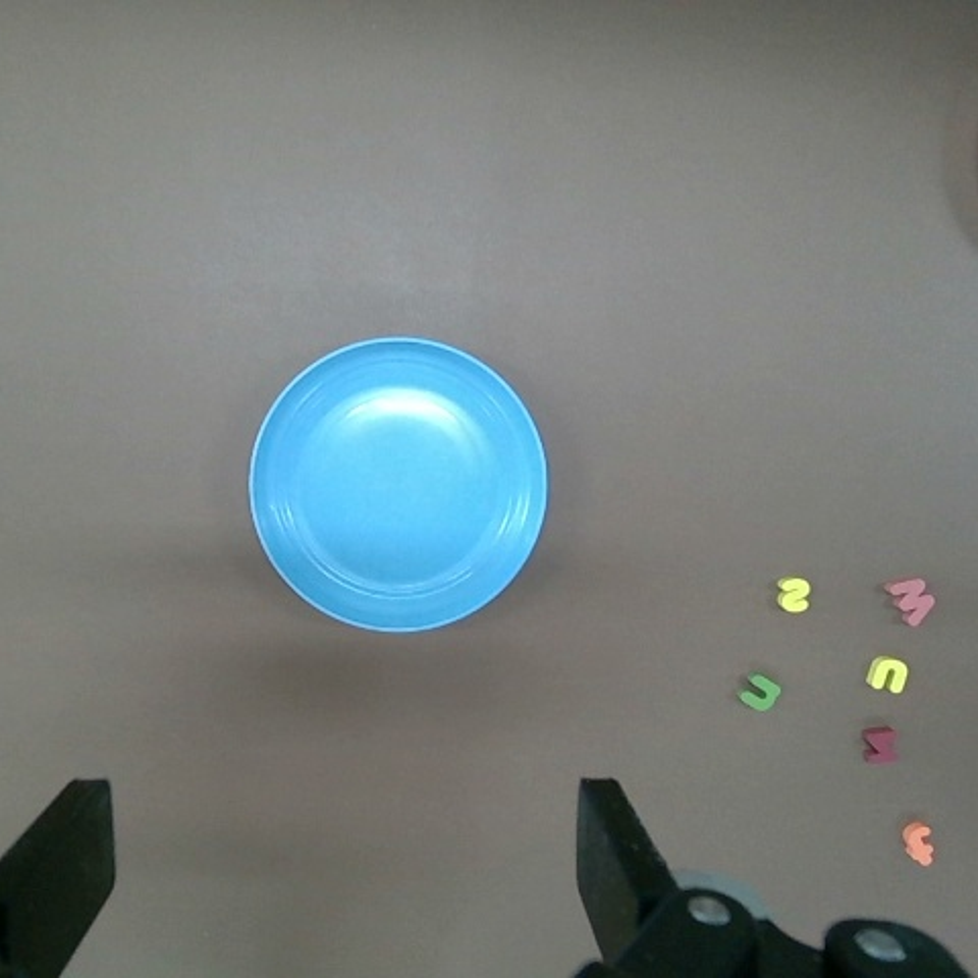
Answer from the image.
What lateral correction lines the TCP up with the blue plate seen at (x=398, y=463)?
1.0 centimetres to the right
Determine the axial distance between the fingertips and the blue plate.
38.2 centimetres
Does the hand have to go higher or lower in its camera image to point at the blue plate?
up
